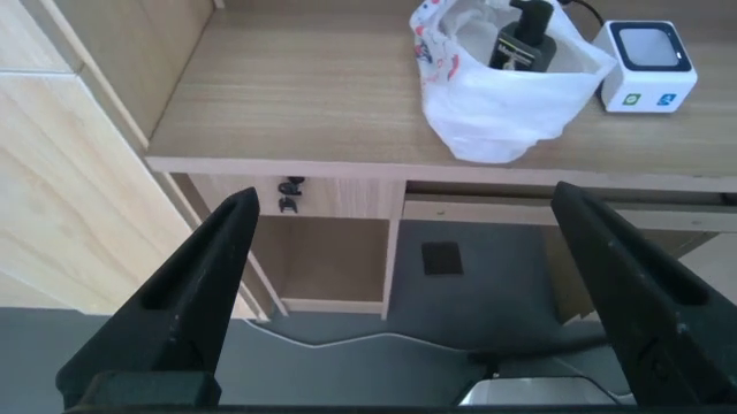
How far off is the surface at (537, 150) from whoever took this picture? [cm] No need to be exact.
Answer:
Approx. 45 cm
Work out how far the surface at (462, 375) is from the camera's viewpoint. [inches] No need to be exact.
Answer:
Approx. 38 in
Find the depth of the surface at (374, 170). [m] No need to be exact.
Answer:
Approx. 0.44 m
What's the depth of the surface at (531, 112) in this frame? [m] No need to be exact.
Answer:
Approx. 0.38 m
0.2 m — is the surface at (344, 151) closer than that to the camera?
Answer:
No
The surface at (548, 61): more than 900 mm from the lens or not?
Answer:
No
